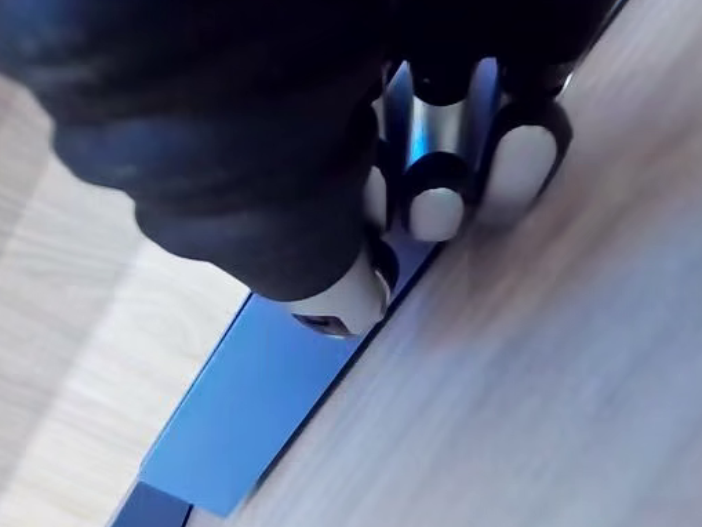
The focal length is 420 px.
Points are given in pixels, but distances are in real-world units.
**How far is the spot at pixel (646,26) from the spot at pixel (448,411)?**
About 117mm apart.

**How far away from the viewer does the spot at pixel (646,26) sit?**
Close to 112mm.

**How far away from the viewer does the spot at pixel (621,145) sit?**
Approximately 88mm.

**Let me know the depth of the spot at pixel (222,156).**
About 55mm.

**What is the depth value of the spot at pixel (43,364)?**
Estimated at 374mm.

